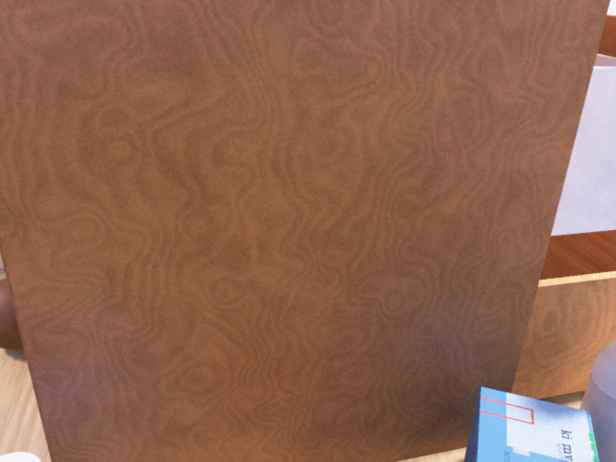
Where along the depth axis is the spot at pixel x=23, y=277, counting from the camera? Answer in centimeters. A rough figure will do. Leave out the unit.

27

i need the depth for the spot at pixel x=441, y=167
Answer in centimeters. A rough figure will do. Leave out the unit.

30

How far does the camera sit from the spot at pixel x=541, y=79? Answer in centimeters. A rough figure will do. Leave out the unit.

29

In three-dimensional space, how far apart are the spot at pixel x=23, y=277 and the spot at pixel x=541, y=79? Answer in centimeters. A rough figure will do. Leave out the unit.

29

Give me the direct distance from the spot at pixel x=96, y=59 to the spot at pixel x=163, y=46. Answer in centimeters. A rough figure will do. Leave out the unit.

3

